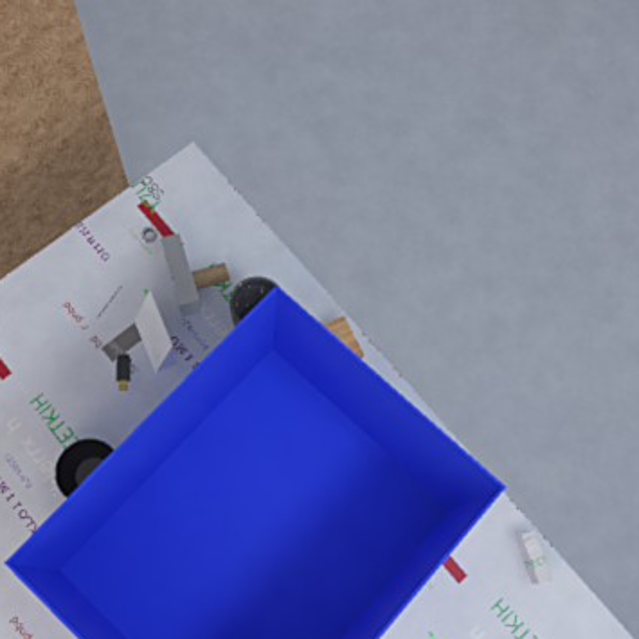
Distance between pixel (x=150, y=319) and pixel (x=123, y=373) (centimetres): 8.4
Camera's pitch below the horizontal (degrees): 73
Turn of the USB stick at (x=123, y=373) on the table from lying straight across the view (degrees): 88
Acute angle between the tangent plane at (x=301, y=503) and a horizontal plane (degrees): 0
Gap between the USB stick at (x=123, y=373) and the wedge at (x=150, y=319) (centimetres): 2.3
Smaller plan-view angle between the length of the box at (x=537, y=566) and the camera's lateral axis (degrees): 73
